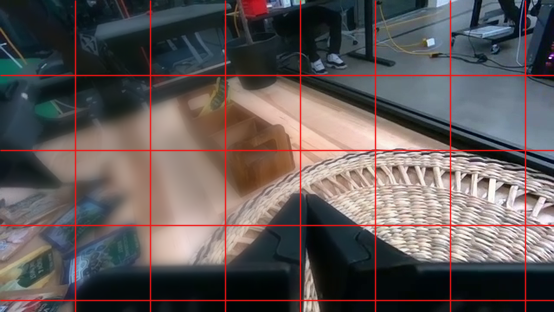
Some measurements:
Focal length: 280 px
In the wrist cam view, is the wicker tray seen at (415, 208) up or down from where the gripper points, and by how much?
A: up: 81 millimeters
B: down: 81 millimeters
B
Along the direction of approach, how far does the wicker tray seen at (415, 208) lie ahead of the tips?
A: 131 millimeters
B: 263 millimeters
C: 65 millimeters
A
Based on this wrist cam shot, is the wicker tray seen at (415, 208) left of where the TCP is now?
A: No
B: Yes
A
